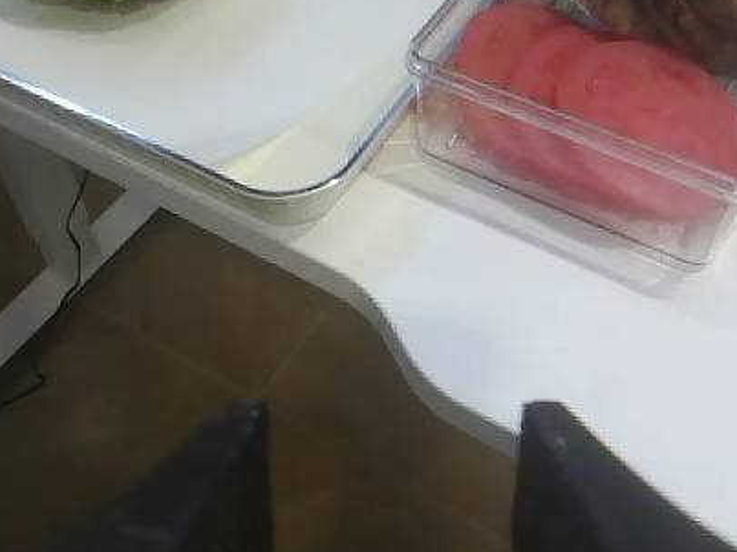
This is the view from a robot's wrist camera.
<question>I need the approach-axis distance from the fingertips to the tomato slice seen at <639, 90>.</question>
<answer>Still 9.3 in.</answer>
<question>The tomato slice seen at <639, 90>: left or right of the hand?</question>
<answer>I'd say right.</answer>
